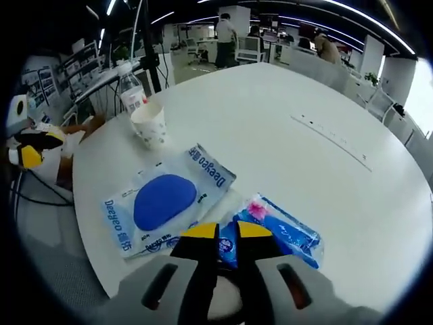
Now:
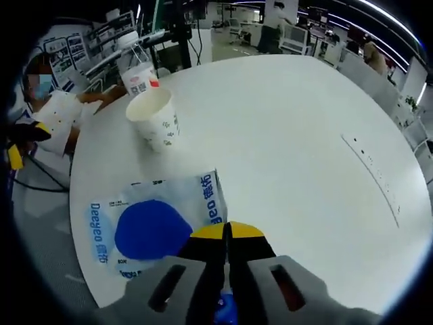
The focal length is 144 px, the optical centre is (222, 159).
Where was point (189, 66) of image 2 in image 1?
[160, 89]
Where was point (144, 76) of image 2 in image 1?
[138, 96]
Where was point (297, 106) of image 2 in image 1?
[250, 103]
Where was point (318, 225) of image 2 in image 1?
[282, 171]
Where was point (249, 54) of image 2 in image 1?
[209, 71]
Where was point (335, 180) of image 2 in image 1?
[288, 143]
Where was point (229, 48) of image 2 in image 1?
[189, 68]
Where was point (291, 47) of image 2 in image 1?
[247, 57]
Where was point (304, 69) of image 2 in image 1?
[255, 75]
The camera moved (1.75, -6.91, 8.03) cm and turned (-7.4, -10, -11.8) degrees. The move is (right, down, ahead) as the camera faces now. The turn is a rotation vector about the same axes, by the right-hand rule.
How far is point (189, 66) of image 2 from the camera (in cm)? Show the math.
In image 1: (160, 89)
Lens distortion: too large to triangulate
Depth by eye ≈ 48.9 cm
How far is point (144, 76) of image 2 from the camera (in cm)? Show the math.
In image 1: (138, 96)
Lens distortion: too large to triangulate
Depth by eye ≈ 16.5 cm
